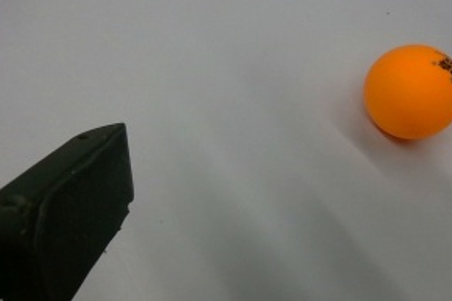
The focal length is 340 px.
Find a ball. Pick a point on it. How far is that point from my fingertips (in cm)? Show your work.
Where the fingertips would meet: at (292, 134), depth: about 11.2 cm
Ball: at (413, 91), depth: about 12.8 cm
Forward = object depth - fingertip depth = 12.8 - 11.2 = 1.6 cm
Right of the fingertips: about 4.7 cm
Down from the fingertips: about -1.6 cm
Distance = sqrt(forward^2 + right^2 + down^2) = sqrt(1.6^2 + 4.7^2 + (-1.6)^2) = 5.2 cm
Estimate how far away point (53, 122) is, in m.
0.155
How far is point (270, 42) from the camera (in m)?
0.180
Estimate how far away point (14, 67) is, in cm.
17.1
